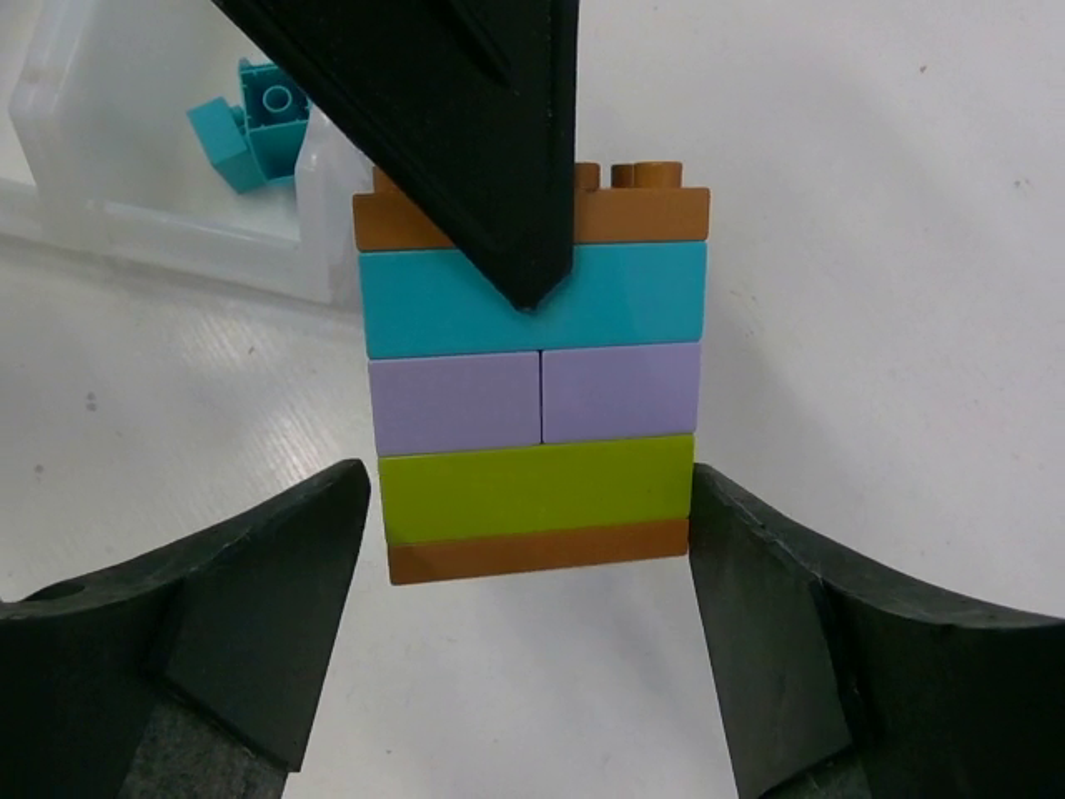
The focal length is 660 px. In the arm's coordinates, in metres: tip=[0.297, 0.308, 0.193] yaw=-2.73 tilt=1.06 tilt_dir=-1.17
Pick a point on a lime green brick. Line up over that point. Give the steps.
Lime green brick: at (549, 486)
Going straight down, the gripper lands at: (521, 477)
Error right in the image ≈ 0.006 m
Error up in the image ≈ -0.003 m
Image right, in the arm's axes = (cos(yaw), sin(yaw)) = (cos(-2.73), sin(-2.73)) = (-0.916, -0.400)
Image up, in the arm's axes = (-sin(yaw), cos(yaw)) = (0.400, -0.916)
Move = error right × image right + error up × image up = 0.006 × (-0.916, -0.400) + (-0.003) × (0.400, -0.916) = (-0.007, 0.000) m
Target = tip + move = (0.297, 0.308) + (-0.007, 0.000) = (0.290, 0.308) m
Distance to move = √((-0.007)² + 0.000²) = 0.007 m
Lined up before moving (within 0.02 m)? 0.007 < 0.02, so yes
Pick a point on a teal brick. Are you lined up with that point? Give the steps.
Teal brick: at (430, 303)
Going straight down, the gripper lands at: (521, 477)
Error right in the image ≈ -0.014 m
Error up in the image ≈ 0.027 m
Image right, in the arm's axes = (cos(yaw), sin(yaw)) = (cos(-2.73), sin(-2.73)) = (-0.916, -0.400)
Image up, in the arm's axes = (-sin(yaw), cos(yaw)) = (0.400, -0.916)
Move = error right × image right + error up × image up = -0.014 × (-0.916, -0.400) + 0.027 × (0.400, -0.916) = (0.024, -0.019) m
Target = tip + move = (0.297, 0.308) + (0.024, -0.019) = (0.321, 0.289) m
Distance to move = √(0.024² + (-0.019)²) = 0.031 m
Lined up (within 0.02 m)? 0.031 ≥ 0.02, so no
